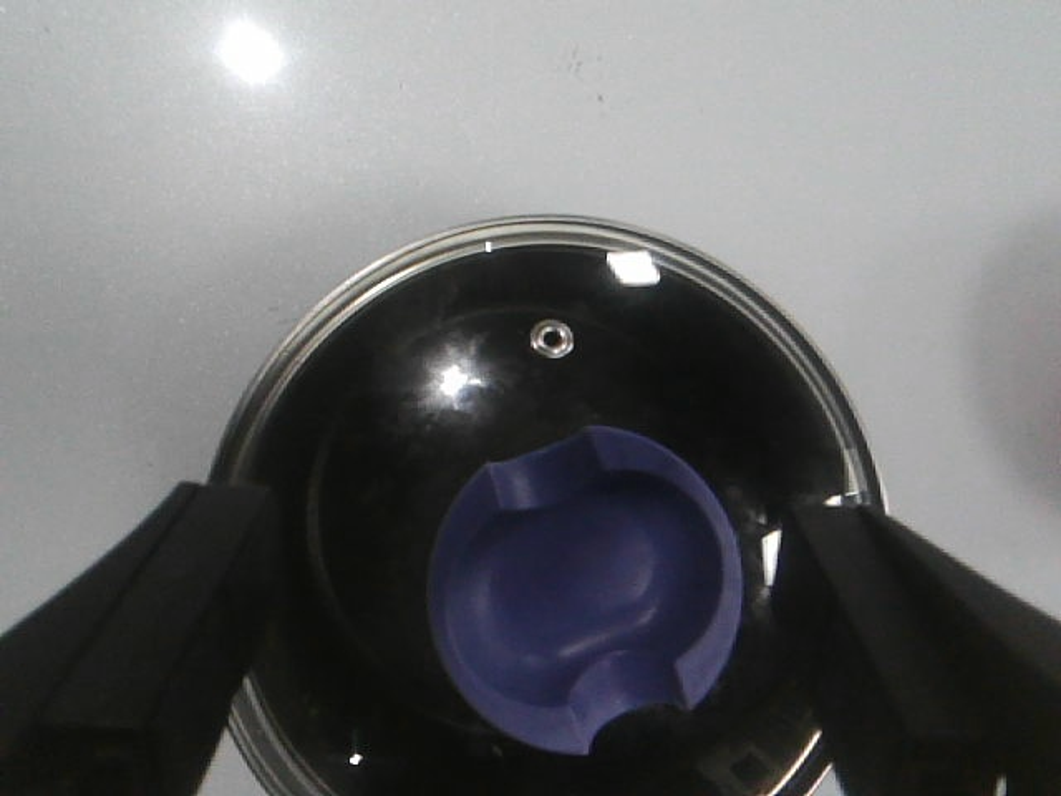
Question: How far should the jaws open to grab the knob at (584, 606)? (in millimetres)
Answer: 61 mm.

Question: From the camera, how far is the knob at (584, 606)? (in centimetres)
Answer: 16 cm.

